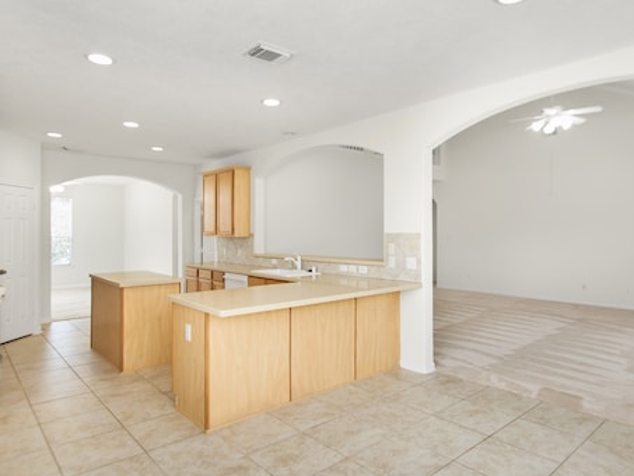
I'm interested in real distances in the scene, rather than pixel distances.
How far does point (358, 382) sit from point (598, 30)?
306 cm

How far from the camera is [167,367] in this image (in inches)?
162

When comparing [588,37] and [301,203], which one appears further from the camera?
[301,203]

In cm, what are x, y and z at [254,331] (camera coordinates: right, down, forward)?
(-45, 67, 302)

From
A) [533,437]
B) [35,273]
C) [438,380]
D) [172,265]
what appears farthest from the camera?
[172,265]

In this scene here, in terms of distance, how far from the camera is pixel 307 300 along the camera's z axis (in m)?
3.02

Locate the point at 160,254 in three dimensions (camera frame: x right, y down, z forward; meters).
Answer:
(-3.40, 0.34, 9.08)

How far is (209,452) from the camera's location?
2509 mm

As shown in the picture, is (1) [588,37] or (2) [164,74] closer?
(1) [588,37]

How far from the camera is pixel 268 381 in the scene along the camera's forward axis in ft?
10.2

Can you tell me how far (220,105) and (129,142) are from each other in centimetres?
229

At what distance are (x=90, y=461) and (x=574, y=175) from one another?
26.6 ft

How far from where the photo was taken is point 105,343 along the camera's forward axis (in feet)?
14.4

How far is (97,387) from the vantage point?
3.60 metres

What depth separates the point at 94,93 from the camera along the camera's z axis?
3.56m

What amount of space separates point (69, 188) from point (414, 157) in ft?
30.2

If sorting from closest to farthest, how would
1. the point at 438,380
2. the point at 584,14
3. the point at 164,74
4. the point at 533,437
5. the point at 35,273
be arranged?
the point at 584,14 → the point at 533,437 → the point at 164,74 → the point at 438,380 → the point at 35,273

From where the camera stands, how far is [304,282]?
161 inches

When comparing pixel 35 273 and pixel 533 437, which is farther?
pixel 35 273

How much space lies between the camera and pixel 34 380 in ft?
12.4

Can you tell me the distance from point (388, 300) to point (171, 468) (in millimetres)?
2308

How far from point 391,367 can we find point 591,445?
68.1 inches

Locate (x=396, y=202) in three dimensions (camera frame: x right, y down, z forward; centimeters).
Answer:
(79, -36, 408)
